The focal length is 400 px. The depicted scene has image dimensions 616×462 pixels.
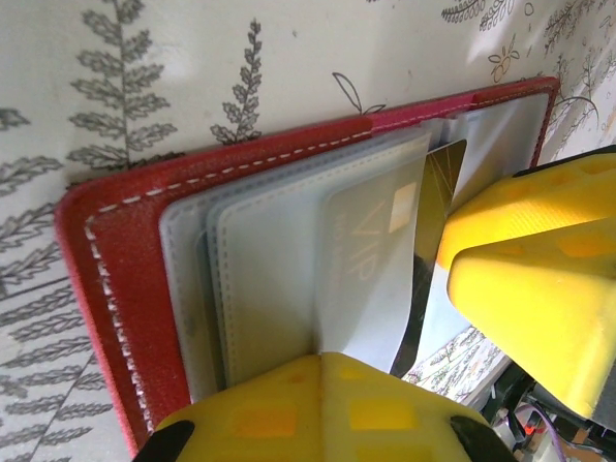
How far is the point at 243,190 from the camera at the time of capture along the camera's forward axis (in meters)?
0.064

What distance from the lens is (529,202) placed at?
0.116 metres

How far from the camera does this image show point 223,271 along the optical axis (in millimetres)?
65

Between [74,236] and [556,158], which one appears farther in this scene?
[556,158]

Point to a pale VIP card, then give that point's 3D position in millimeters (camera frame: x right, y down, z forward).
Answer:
(367, 258), at (14, 6, 94)

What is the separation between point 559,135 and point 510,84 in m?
0.079

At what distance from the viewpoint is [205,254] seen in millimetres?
64

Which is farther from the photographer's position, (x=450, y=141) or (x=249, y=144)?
(x=450, y=141)

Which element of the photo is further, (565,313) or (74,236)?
(565,313)

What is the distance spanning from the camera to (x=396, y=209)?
3.74 inches

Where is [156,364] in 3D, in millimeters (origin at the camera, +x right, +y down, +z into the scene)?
(-25, 22, 67)

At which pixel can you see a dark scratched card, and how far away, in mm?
(447, 175), 108 mm

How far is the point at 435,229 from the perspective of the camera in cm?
11.6

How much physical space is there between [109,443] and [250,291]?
38 mm

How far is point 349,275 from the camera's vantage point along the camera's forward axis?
91 millimetres

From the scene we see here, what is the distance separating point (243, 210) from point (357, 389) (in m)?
0.039

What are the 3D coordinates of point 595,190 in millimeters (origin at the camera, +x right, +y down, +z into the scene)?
(82, -11, 112)

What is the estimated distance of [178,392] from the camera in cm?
7.3
